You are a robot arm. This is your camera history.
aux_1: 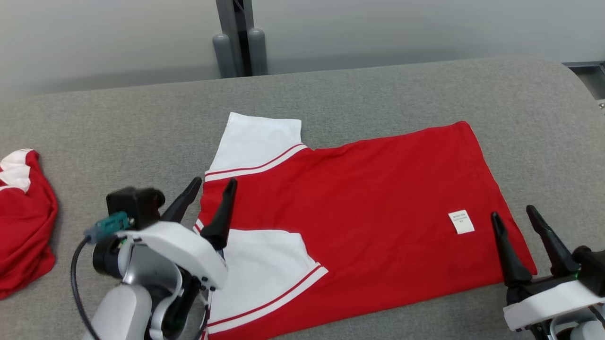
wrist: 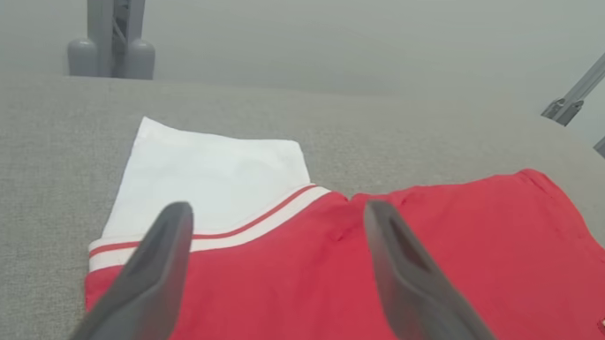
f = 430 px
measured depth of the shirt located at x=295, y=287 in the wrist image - 24.4 cm.
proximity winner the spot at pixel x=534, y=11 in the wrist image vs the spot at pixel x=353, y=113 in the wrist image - The spot at pixel x=353, y=113 in the wrist image.
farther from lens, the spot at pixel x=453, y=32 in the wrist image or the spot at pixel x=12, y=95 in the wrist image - The spot at pixel x=453, y=32 in the wrist image.
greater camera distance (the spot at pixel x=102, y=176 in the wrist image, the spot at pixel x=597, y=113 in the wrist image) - The spot at pixel x=597, y=113 in the wrist image.
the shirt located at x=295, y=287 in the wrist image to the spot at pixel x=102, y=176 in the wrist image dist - 13.6 cm.
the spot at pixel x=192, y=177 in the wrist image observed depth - 28.4 cm.
